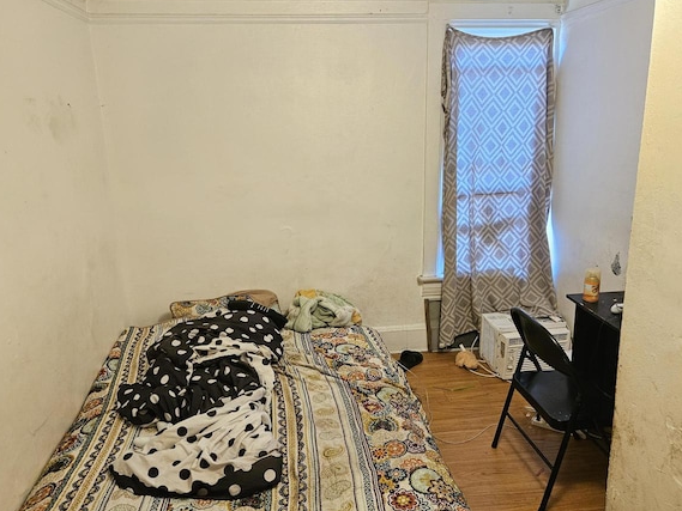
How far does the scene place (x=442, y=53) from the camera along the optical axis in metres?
2.97

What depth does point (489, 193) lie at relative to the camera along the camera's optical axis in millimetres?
3182

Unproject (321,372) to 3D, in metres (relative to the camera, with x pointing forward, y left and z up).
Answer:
(2.44, 0.10, -0.58)

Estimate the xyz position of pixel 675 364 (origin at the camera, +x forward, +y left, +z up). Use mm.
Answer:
(1195, -800, -261)

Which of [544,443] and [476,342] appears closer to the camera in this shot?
[544,443]

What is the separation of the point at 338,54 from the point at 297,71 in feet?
0.87

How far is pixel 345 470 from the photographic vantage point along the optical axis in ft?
5.78

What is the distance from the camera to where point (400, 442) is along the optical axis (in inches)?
76.0

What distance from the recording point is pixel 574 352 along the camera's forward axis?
2387mm

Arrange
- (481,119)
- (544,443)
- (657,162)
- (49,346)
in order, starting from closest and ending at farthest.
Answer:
(657,162), (49,346), (544,443), (481,119)

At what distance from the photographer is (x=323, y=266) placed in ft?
10.6

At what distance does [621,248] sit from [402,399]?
1452 millimetres

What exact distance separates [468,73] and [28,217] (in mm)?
2489

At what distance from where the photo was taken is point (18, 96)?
184 cm

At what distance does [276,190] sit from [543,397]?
74.3 inches

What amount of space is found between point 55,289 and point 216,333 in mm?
734

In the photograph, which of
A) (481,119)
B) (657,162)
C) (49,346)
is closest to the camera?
(657,162)

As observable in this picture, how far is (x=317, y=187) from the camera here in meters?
3.10

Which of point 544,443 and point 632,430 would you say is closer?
point 632,430

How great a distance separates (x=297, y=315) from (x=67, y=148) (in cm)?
153

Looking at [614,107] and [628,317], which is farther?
[614,107]

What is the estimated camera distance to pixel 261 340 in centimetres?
248

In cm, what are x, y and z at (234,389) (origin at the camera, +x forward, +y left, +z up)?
(213, 47, -59)
